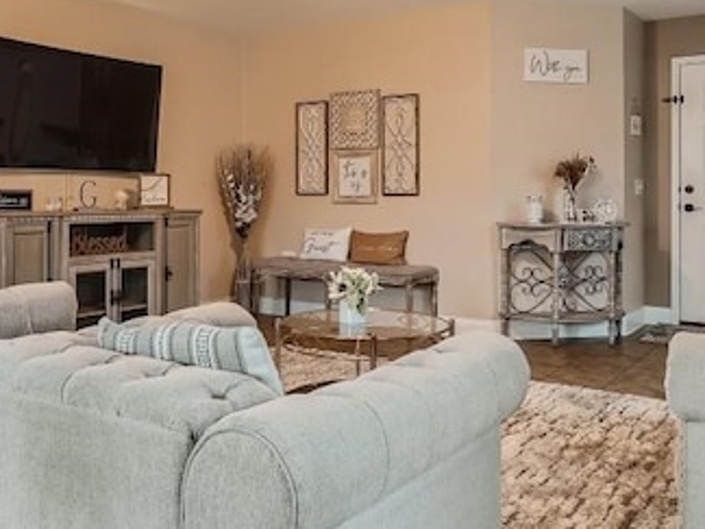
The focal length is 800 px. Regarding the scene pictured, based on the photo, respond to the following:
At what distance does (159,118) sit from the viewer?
611cm

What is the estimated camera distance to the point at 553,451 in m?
3.34

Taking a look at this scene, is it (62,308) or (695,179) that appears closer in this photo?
(62,308)

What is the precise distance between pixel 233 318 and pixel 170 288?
12.0ft

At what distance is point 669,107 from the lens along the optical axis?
6.34m

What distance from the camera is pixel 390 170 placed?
6276 millimetres

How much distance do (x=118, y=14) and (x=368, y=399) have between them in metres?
5.12

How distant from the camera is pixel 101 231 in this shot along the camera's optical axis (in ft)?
18.0

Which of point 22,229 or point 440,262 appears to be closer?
point 22,229

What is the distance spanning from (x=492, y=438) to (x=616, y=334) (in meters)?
4.28

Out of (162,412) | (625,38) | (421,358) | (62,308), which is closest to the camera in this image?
(162,412)

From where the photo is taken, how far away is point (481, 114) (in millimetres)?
5812

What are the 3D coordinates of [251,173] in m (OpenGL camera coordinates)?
(-0.87, 0.79, -6.75)

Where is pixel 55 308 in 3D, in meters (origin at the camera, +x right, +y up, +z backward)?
(-1.02, -0.15, -2.72)

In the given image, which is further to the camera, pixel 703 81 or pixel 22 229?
pixel 703 81

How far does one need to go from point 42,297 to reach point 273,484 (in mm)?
1817

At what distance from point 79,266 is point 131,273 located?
471 mm

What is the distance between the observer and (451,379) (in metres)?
1.61

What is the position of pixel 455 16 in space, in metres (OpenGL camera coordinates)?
(0.77, 1.85, -5.82)

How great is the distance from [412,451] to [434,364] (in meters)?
0.26

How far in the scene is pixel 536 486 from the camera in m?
2.97

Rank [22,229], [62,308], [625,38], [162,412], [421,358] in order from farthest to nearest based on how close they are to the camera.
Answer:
1. [625,38]
2. [22,229]
3. [62,308]
4. [421,358]
5. [162,412]

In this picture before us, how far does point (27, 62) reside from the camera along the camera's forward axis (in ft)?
16.5
